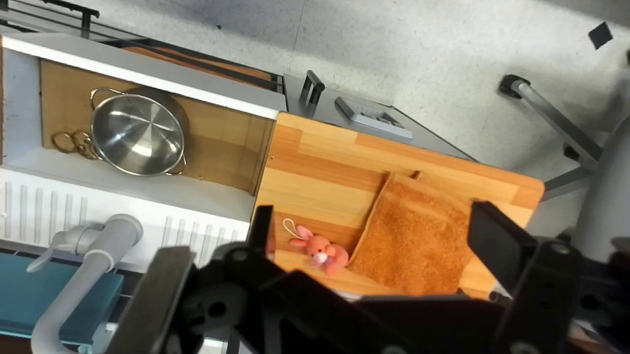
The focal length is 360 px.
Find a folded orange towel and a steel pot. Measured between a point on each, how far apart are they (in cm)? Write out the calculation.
Folded orange towel: pixel (419, 235), depth ~ 49.5 cm
Steel pot: pixel (138, 132), depth ~ 50.6 cm
Gap across the image ~ 41.5 cm
Depth gap = 50.6 - 49.5 = 1.1 cm
Total distance = sqrt(gap across the image**2 + depth gap**2) = sqrt(41.5**2 + 1.1**2) = 41.5 cm
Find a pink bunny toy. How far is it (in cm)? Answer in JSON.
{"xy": [322, 251], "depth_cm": 50.3}
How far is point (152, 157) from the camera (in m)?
0.518
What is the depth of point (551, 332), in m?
0.071
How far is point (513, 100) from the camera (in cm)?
108.5
